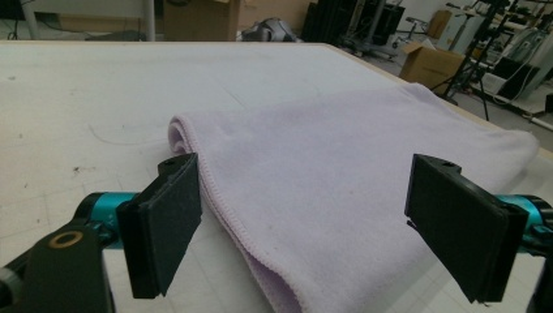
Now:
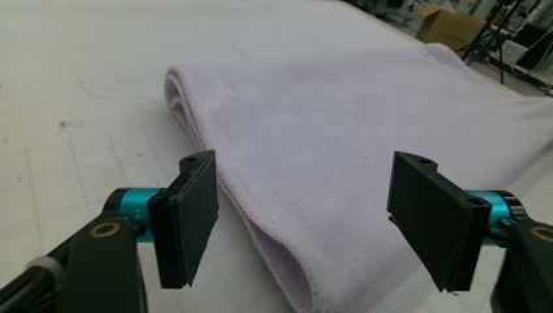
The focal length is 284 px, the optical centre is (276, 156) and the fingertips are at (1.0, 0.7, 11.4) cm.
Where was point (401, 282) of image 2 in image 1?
[388, 306]
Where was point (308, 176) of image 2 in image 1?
[300, 211]
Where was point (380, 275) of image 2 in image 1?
[365, 300]
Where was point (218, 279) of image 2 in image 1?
[219, 309]
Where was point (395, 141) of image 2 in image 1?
[379, 175]
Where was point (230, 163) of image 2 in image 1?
[229, 201]
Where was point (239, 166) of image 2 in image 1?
[237, 203]
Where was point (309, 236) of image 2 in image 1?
[301, 266]
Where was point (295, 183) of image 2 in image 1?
[288, 217]
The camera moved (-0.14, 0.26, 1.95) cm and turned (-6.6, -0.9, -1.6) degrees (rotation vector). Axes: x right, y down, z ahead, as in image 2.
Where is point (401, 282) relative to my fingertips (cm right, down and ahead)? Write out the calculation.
In image 1: (388, 306)
Lens distortion: small
With the camera's turn undone = (388, 306) rotated by (6.6, 0.9, 1.6) degrees = (384, 270)
Disparity in x = 384 - 401 = -17 px
Pixels from centre = 384 - 276 = 108 px
Depth = (focal length × move right - pixels from centre × move ahead) / disparity = (284 × (-0.14) - 108 × 1.95) / (-17) = (-39.76 - 210.6) / (-17) = -250.36 / (-17) = 14.7 cm
Right of the camera = (x - centre x) × depth / focal length = (401 - 276) × 14.7 / 284 = 6.5 cm
Down from the camera = (y - centre y) × depth / focal length = (282 - 156) × 14.7 / 284 = 6.5 cm
Offset = (right, down, depth) - fingertips = (6.5, 6.5, 14.7) - (1.0, 0.7, 11.4) = (5.5, 5.8, 3.3) cm
Would the fingertips close on that exact spot? no
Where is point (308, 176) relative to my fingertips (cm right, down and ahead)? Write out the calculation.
In image 1: (300, 211)
Lens distortion: small
With the camera's turn undone = (300, 211) rotated by (6.6, 0.9, 1.6) degrees = (303, 178)
Disparity in x = 303 - 308 = -5 px, too small to triangulate
Depth ≈ 16.8 cm
Right of the camera = (x - centre x) × depth / focal length = (308 - 276) × 16.8 / 284 = 1.9 cm
Down from the camera = (y - centre y) × depth / focal length = (176 - 156) × 16.8 / 284 = 1.2 cm
Offset = (right, down, depth) - fingertips = (1.9, 1.2, 16.8) - (1.0, 0.7, 11.4) = (0.9, 0.5, 5.4) cm
Would the fingertips close on that exact spot? no
